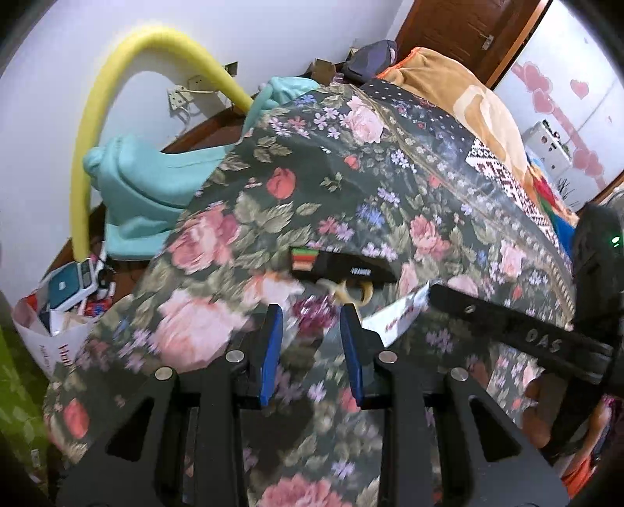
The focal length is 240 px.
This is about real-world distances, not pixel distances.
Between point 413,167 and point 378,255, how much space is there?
150 mm

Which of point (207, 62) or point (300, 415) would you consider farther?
point (207, 62)

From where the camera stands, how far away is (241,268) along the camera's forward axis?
152 mm

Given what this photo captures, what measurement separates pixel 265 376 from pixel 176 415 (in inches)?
1.33

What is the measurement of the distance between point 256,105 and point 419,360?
0.51 meters

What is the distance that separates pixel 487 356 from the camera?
0.16 meters

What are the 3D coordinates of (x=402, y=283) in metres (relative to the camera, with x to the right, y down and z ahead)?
(0.072, 0.025, 0.180)

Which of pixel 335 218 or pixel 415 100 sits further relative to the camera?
pixel 415 100

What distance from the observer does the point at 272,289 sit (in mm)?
141

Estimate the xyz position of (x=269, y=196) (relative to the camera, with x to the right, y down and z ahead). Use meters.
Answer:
(-0.035, -0.044, 0.189)

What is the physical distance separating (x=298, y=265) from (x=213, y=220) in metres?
0.08

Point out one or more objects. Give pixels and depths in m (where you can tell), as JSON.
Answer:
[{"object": "tube", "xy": [398, 318], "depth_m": 0.164}, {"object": "quilt", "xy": [351, 175], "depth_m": 0.201}, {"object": "ring", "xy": [351, 294]}, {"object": "black box", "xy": [343, 266], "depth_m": 0.153}, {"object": "white bag", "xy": [43, 335]}]

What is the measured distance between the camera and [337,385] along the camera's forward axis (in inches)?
5.24

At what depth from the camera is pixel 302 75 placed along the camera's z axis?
112.1 centimetres

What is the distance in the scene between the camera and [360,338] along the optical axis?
9.0 cm

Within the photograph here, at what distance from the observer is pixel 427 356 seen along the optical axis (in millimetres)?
166

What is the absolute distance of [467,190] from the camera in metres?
0.27

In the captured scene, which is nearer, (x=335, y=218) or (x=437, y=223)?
(x=335, y=218)
